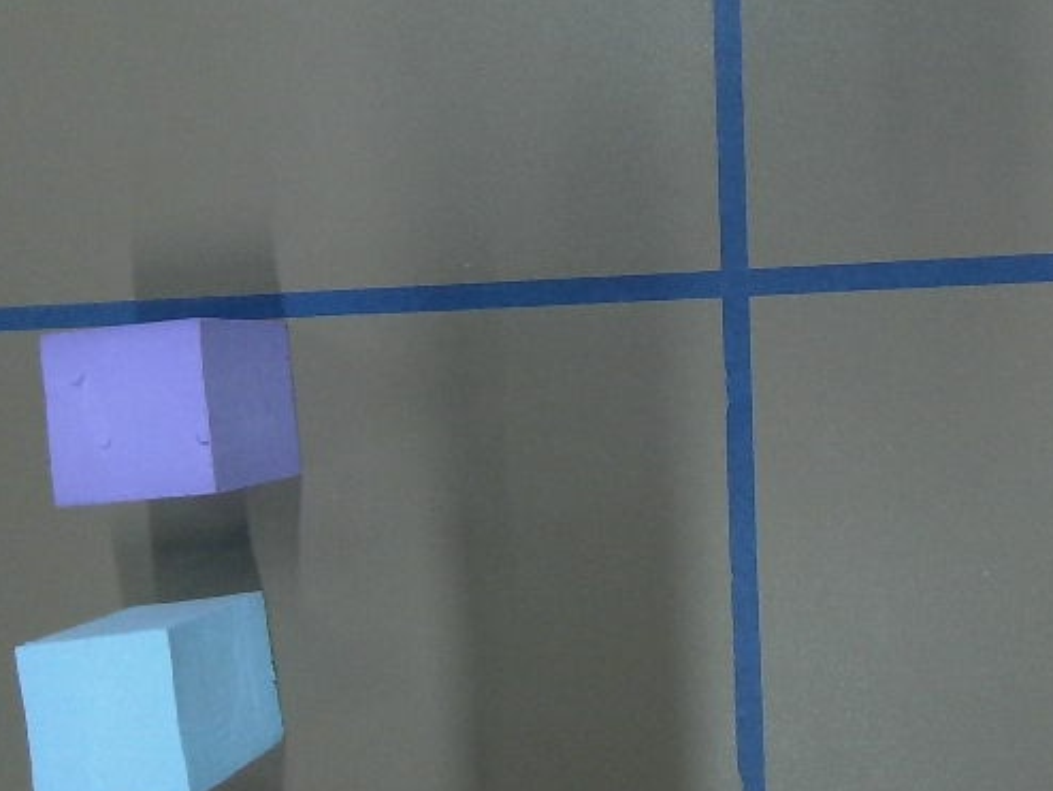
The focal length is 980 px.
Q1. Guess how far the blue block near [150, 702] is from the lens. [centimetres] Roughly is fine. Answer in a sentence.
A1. The blue block near [150, 702] is at a depth of 33 cm.

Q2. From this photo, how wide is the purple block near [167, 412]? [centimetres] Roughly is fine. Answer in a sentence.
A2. The physical width of the purple block near [167, 412] comes out to 6 cm.

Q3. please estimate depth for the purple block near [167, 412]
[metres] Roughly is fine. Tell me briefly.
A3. The purple block near [167, 412] sits 0.34 m from the camera.

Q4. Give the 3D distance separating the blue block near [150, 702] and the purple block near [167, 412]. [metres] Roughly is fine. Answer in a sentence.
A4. The direct distance between the blue block near [150, 702] and the purple block near [167, 412] works out to 0.10 m.

